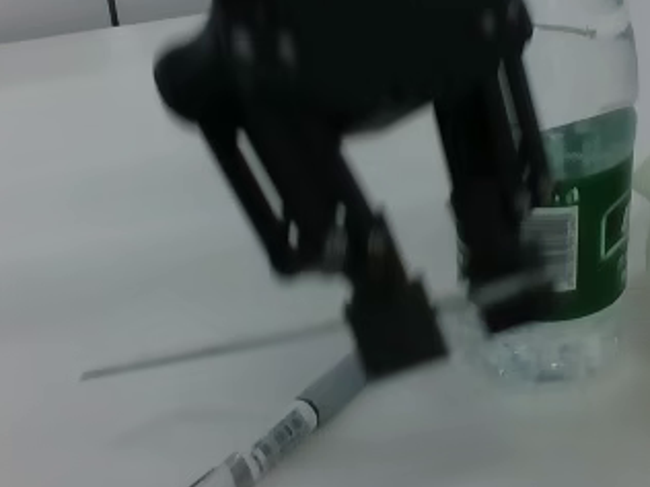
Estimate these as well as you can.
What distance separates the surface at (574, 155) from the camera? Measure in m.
0.383 m

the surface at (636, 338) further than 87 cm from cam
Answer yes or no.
no

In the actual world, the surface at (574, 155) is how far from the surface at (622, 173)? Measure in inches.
0.9 in

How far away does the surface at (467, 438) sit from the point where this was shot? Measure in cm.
40.5 cm

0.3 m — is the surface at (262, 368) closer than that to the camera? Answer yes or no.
no

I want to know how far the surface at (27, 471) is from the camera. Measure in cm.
41.0 cm

